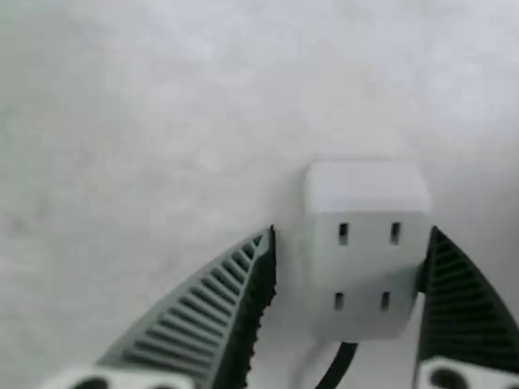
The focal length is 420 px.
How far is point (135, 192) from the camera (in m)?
0.11
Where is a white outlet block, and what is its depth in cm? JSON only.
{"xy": [366, 193], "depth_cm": 9.5}
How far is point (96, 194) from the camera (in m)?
0.11
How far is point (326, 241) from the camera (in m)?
0.10
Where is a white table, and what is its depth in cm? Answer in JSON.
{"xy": [189, 79], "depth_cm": 9.8}
